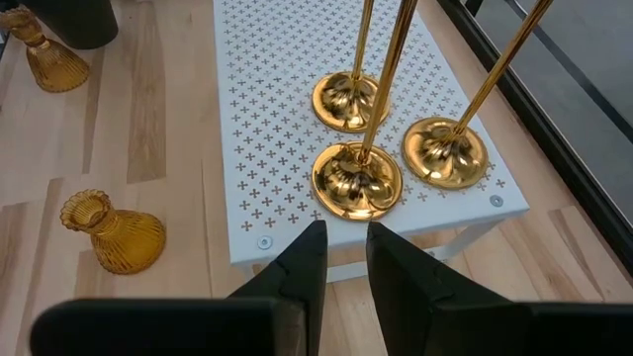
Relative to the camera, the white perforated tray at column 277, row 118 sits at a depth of 26 cm.
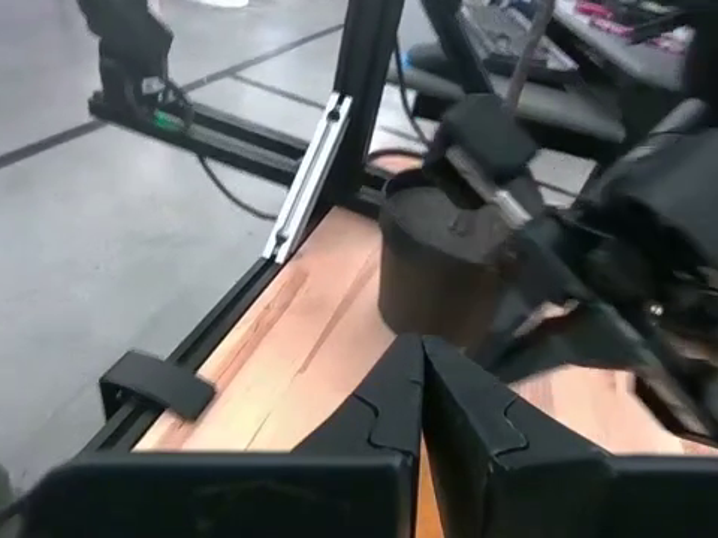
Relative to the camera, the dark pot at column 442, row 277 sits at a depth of 30 cm.
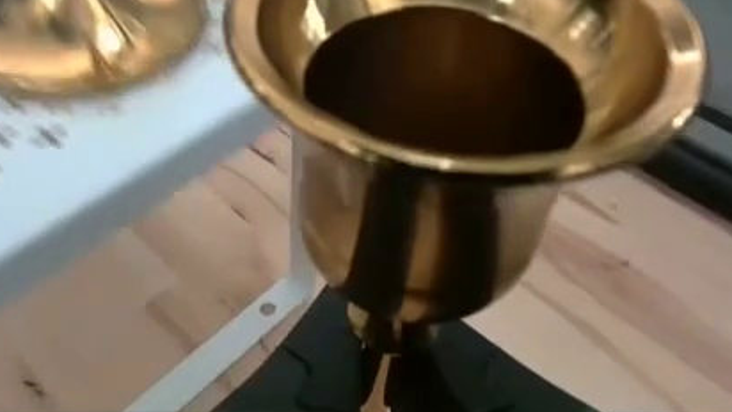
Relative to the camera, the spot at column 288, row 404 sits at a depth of 6 cm.
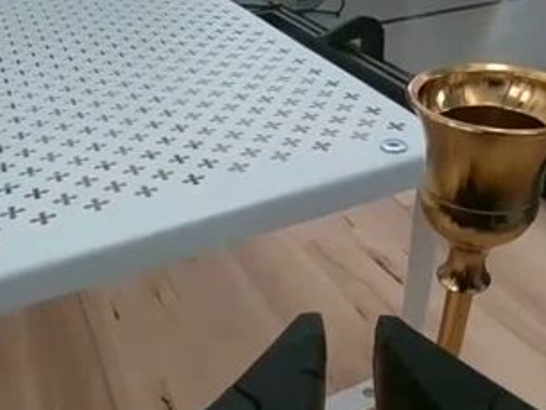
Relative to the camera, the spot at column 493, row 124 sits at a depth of 11 cm.
